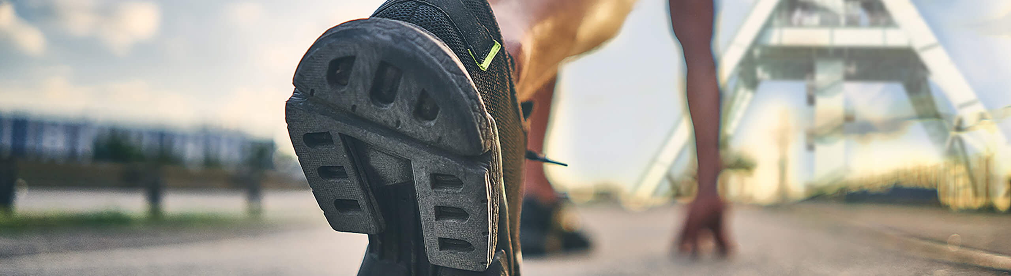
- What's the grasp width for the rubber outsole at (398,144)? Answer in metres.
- My estimate is 0.086 metres.
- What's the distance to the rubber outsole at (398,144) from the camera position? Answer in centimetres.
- Maybe 32.0 centimetres.
